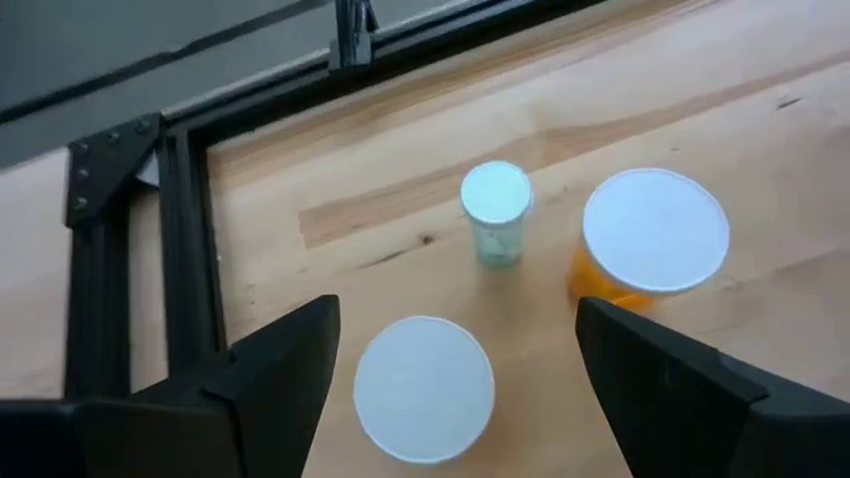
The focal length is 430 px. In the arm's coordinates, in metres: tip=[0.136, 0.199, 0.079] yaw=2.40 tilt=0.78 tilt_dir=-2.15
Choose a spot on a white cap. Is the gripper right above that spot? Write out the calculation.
White cap: at (425, 388)
Spot straight below the gripper: (475, 340)
Error right in the picture ≈ -0.017 m
Error up in the picture ≈ -0.014 m
Picture right, in the arm's axes = (cos(yaw), sin(yaw)) = (cos(2.40), sin(2.40)) = (-0.737, 0.675)
Picture up, in the arm's axes = (-sin(yaw), cos(yaw)) = (-0.675, -0.737)
Move = error right · picture right + error up · picture up = -0.017 · (-0.737, 0.675) + (-0.014) · (-0.675, -0.737) = (0.022, -0.001) m
Target = tip + move = (0.136, 0.199) + (0.022, -0.001) = (0.158, 0.198) m
Length of the move = √(0.022² + (-0.001)²) = 0.022 m
Lined up (within 0.02 m)? 0.022 ≥ 0.02, so no
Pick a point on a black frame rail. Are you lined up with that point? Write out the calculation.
Black frame rail: at (186, 239)
Spot straight below the gripper: (475, 340)
Error right in the picture ≈ -0.159 m
Error up in the picture ≈ 0.071 m
Picture right, in the arm's axes = (cos(yaw), sin(yaw)) = (cos(2.40), sin(2.40)) = (-0.737, 0.675)
Picture up, in the arm's axes = (-sin(yaw), cos(yaw)) = (-0.675, -0.737)
Move = error right · picture right + error up · picture up = -0.159 · (-0.737, 0.675) + 0.071 · (-0.675, -0.737) = (0.069, -0.160) m
Target = tip + move = (0.136, 0.199) + (0.069, -0.160) = (0.205, 0.039) m
Length of the move = √(0.069² + (-0.160)²) = 0.174 m
Lined up (within 0.02 m)? 0.174 ≥ 0.02, so no
